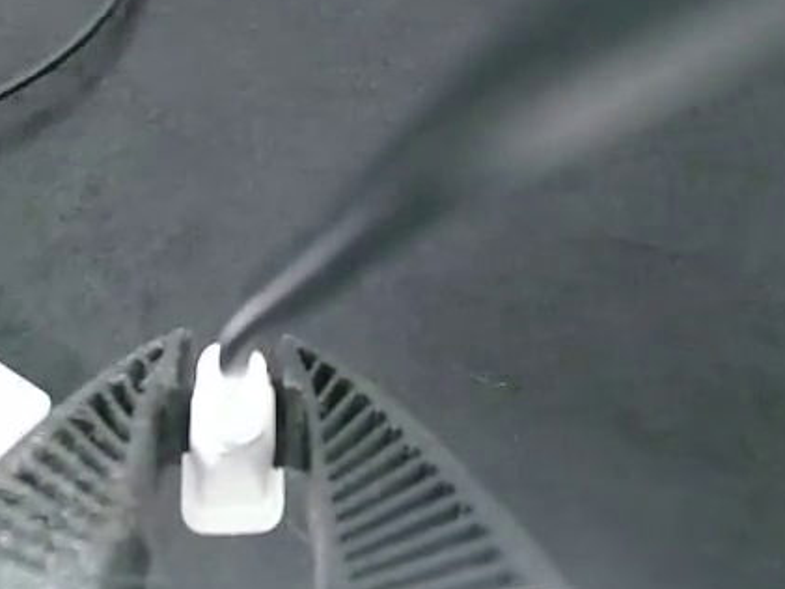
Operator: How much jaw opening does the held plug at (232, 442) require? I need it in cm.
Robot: Just about 1.2 centimetres.
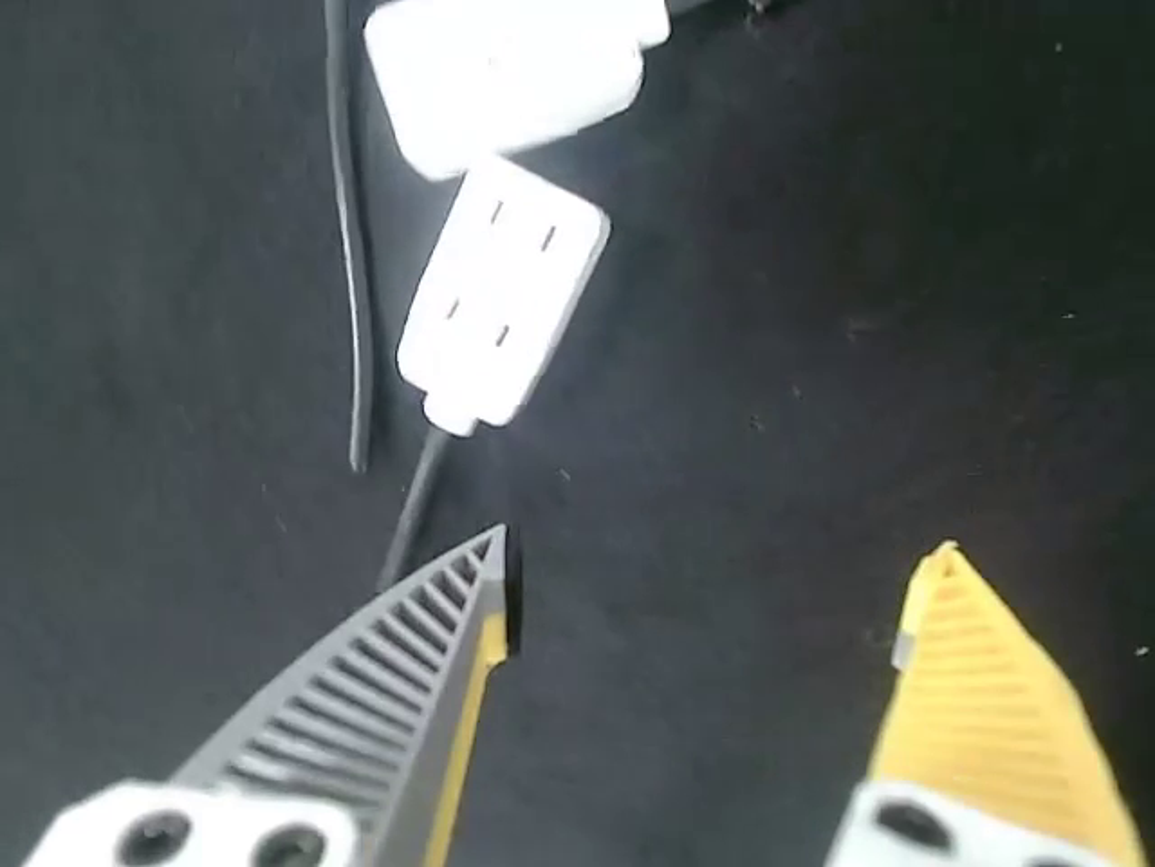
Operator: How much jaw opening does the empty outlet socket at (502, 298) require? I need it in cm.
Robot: Just about 3.3 centimetres.
